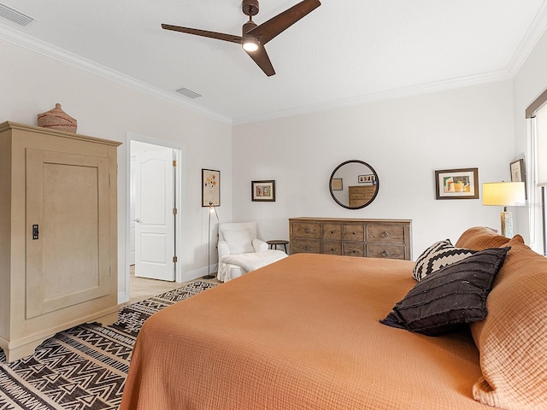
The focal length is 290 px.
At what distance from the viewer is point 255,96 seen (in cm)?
428

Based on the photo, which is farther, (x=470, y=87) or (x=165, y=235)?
(x=165, y=235)

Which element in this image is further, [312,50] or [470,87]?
[470,87]

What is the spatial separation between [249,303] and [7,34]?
10.7ft

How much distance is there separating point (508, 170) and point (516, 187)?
1061 millimetres

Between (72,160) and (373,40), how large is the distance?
10.0ft

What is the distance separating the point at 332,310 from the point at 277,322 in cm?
30

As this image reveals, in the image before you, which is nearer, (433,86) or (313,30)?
(313,30)

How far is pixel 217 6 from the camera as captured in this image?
7.55ft

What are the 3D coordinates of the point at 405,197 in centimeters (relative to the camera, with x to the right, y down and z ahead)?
(184, -10, 403)

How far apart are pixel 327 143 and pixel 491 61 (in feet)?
7.10

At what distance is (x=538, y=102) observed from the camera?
255cm

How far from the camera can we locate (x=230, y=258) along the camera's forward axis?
4012 millimetres

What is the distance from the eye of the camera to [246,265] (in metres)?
3.84

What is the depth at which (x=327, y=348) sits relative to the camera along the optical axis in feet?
3.39

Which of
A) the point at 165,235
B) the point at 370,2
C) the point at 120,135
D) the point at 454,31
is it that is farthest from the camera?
the point at 165,235

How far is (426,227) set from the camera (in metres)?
3.90

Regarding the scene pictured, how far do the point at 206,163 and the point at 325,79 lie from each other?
7.74 feet

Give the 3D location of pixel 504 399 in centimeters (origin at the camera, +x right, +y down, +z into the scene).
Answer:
(59, 49, 73)

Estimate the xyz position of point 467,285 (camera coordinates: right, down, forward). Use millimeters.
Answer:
(728, 304, 1088)

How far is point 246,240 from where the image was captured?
4883 mm

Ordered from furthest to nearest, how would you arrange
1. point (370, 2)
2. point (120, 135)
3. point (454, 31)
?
point (120, 135)
point (454, 31)
point (370, 2)

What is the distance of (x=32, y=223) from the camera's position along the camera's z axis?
2.40 meters
